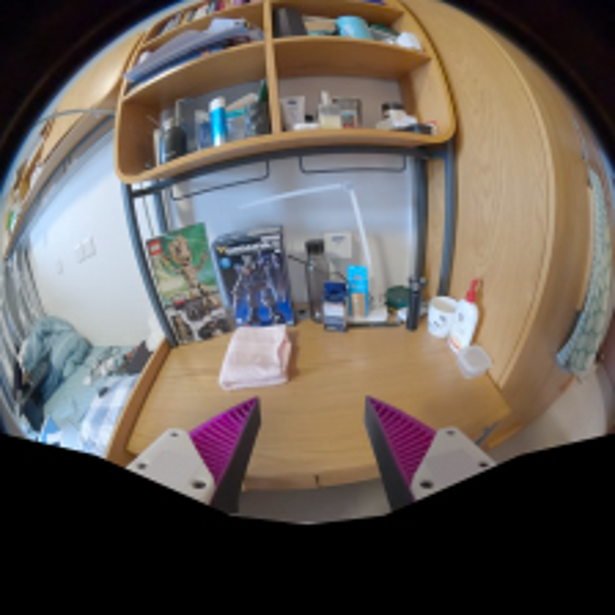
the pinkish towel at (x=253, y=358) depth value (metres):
0.602
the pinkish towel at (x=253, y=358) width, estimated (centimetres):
16.6
